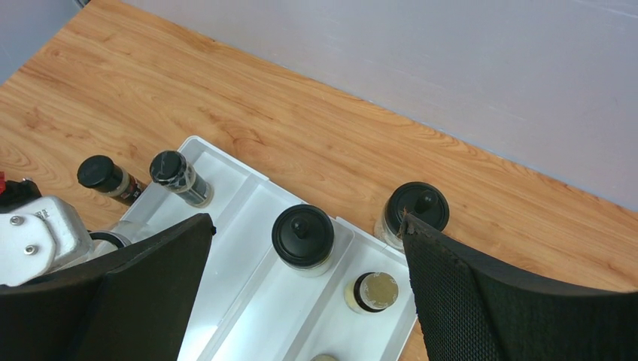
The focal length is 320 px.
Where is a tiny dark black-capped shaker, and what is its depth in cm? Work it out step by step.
Position in the image: (102, 177)
Edges: (82, 162), (134, 200)
Apparent size = √((134 − 82)² + (200 − 162)²) = 64 px
Real size ≈ 7.6 cm
Depth = focal length × real size ÷ apparent size = 320 × 7.6 ÷ 64 = 38.0 cm
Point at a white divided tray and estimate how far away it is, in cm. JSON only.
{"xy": [271, 315], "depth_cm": 39.6}
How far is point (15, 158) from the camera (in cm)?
49.5
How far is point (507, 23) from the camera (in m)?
0.303
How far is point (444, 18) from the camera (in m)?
0.329
